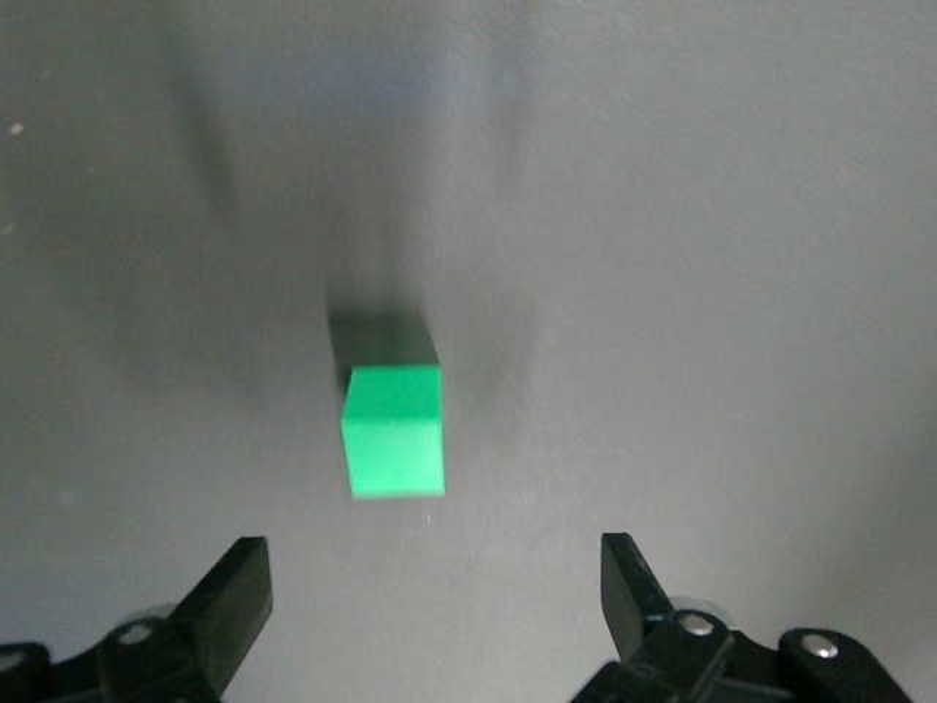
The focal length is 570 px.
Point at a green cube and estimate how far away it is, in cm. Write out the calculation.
Location: (391, 418)
Edges: (390, 365), (394, 497)
Span in pixels = sqrt((394 - 390)^2 + (497 - 365)^2) = 132 px
Physical span: about 5.0 cm
Depth = focal length * physical span / span in pixels = 570 * 5.0 / 132 = 21.6 cm
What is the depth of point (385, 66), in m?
0.167
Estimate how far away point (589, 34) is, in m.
0.165
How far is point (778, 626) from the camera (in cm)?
33.4
